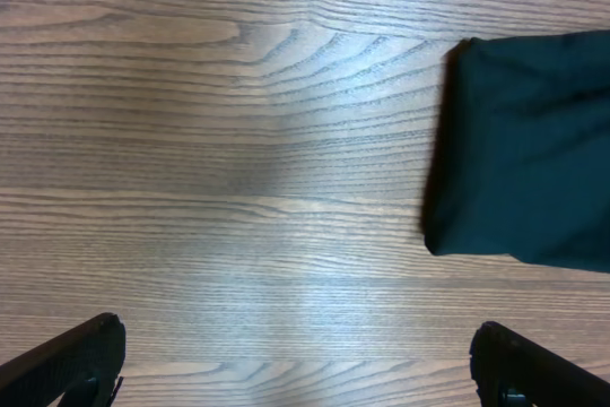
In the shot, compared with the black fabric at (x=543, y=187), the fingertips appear lower.
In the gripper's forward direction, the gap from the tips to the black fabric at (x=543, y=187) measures 210 mm.
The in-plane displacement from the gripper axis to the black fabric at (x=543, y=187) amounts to 204 mm to the right and 49 mm down.
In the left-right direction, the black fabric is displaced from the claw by 204 mm to the right.
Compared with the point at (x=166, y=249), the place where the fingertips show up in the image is lower.
